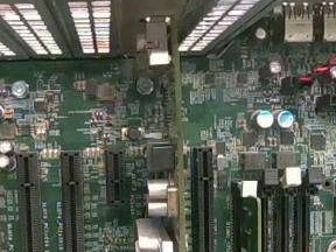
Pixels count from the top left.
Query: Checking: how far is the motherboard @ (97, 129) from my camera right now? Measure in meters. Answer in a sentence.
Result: The range from the camera to the motherboard @ (97, 129) is 0.217 m.
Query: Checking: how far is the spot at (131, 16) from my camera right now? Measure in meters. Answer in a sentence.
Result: The range from the camera to the spot at (131, 16) is 0.133 m.
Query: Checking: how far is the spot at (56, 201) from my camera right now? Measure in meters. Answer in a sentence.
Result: The range from the camera to the spot at (56, 201) is 0.214 m.
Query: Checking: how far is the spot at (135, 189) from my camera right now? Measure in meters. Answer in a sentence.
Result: The range from the camera to the spot at (135, 189) is 0.218 m.
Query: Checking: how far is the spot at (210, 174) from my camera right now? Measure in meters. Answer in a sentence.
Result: The range from the camera to the spot at (210, 174) is 0.218 m.
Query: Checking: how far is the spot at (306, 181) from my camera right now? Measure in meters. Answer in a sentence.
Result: The range from the camera to the spot at (306, 181) is 0.212 m.
